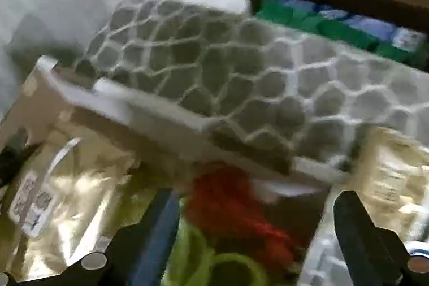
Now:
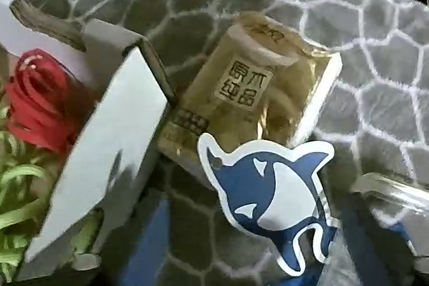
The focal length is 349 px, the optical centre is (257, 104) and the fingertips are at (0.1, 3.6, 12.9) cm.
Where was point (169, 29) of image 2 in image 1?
[312, 132]
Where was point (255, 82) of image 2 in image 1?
[393, 183]
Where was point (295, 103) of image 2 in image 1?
[417, 194]
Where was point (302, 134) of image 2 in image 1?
[422, 216]
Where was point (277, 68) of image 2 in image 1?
[408, 173]
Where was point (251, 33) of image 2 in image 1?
[387, 147]
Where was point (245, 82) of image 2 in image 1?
[386, 184]
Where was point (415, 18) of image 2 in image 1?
out of view
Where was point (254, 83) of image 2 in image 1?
[392, 184]
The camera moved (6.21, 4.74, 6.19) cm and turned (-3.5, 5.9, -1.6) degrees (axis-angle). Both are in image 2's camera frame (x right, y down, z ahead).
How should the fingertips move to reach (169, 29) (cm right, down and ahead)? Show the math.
Same point in image 1: (312, 132)
Lens distortion: small
With the camera's turn undone = (312, 132) rotated by (3.5, -5.9, 1.6) degrees = (275, 111)
Disparity in x = 275 - 169 = 106 px
Pixels from centre = 275 - 257 = 18 px
Depth = (focal length × move right - pixels from centre × move ahead) / disparity = (349 × 6.21 - 18 × 6.19) / 106 = (2167.29 - 111.42) / 106 = 2055.87 / 106 = 19.4 cm
Right of the camera ≈ -5.0 cm
Down from the camera ≈ -4.3 cm
Offset = (right, down, depth) - fingertips = (-5.0, -4.3, 19.4) - (0.1, 3.6, 12.9) = (-5.1, -7.9, 6.5) cm
If I closed now, would that point be between the fingertips? no
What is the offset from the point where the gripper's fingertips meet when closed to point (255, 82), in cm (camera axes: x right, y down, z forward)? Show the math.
Same point in image 1: (393, 183)
Lens distortion: too large to triangulate
Estimated depth ≈ 14.5 cm
Right of the camera = (x - centre x) × depth / focal length = (255 - 257) × 14.5 / 349 = -0.1 cm
Down from the camera = (y - centre y) × depth / focal length = (82 - 104) × 14.5 / 349 = -0.9 cm
Offset = (right, down, depth) - fingertips = (-0.1, -0.9, 14.5) - (0.1, 3.6, 12.9) = (-0.2, -4.5, 1.6) cm
If I closed now, would that point be between the fingertips? no
